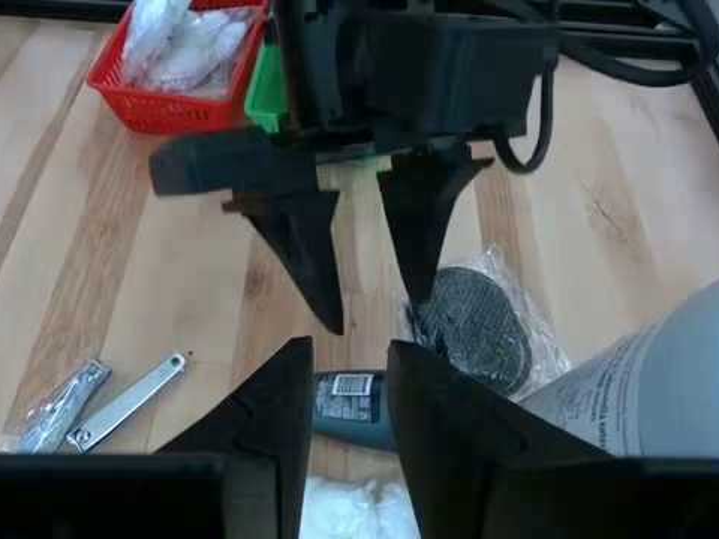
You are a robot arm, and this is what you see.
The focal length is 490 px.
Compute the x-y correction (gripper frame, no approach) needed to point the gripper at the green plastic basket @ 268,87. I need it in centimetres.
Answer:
4.2 to the left and 5.7 up
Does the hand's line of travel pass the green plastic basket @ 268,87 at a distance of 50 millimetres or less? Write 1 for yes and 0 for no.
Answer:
0
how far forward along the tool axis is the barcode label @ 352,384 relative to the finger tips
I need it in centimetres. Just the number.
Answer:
14.7
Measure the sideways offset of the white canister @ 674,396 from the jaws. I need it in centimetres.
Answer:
7.6 to the right
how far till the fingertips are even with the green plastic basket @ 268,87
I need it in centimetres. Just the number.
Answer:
33.7
